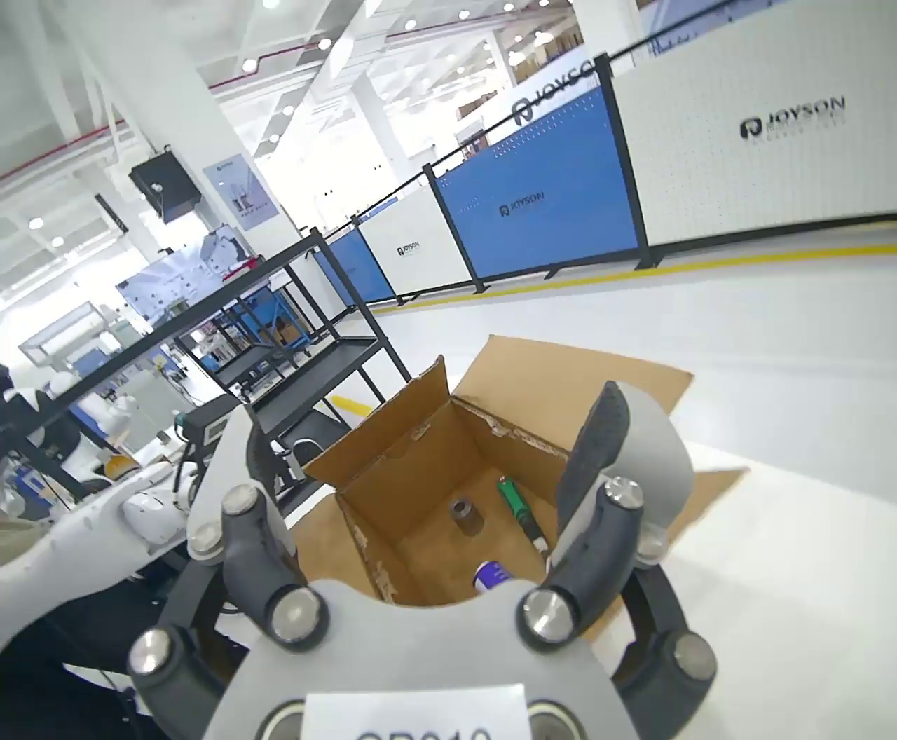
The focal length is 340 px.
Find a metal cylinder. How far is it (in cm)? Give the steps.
Position in the image: (465, 515)
Opposite edges: (454, 500), (478, 532)
Span in pixels = √((478 − 454)² + (532 − 500)²) = 40 px
Physical span ≈ 5.8 cm
Depth = focal length × physical span ÷ span in pixels = 340 × 5.8 ÷ 40 = 49.3 cm
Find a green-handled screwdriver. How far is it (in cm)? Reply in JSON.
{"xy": [509, 492], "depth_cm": 50.1}
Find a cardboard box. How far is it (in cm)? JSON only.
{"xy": [406, 543], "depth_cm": 54.7}
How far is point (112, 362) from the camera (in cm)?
65.5
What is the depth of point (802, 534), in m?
0.311
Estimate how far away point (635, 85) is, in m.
1.601
